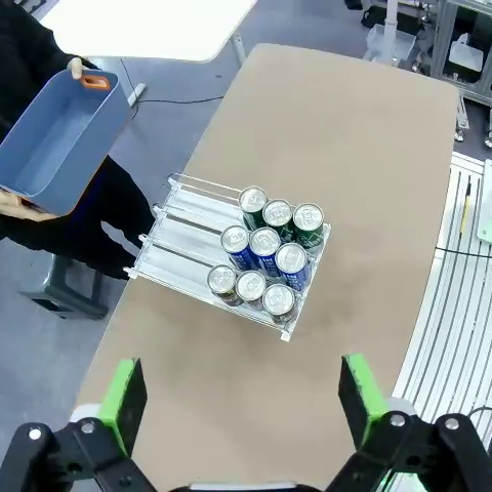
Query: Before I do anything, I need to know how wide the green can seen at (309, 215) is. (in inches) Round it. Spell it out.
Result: Two inches.
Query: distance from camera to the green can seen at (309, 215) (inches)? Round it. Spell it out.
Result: Twenty-four inches.
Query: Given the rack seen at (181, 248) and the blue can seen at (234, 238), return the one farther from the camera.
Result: The rack.
